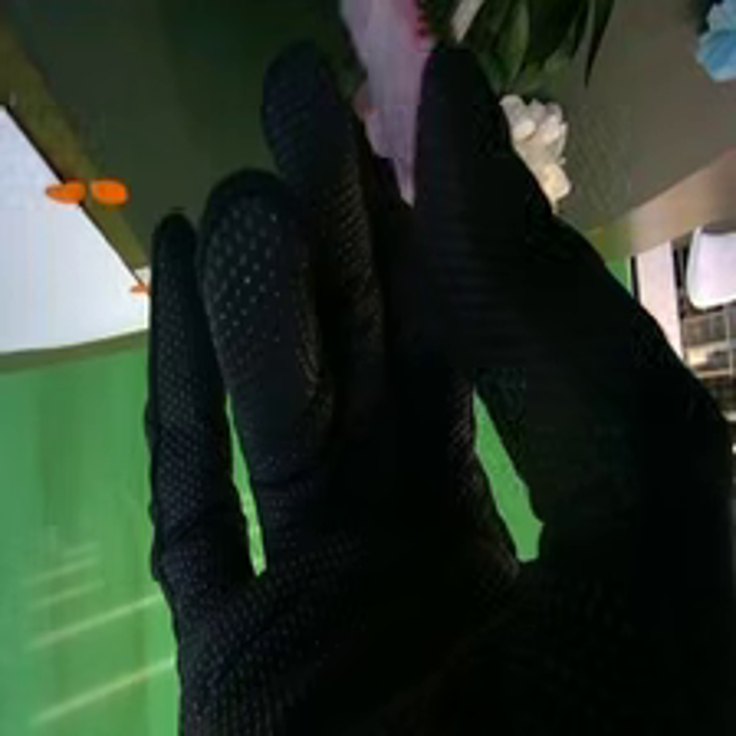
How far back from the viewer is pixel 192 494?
0.106 m

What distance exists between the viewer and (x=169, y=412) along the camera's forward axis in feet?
0.346

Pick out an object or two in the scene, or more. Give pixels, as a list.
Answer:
- white flower (537, 146)
- pink flower (392, 73)

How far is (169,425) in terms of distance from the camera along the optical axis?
106mm
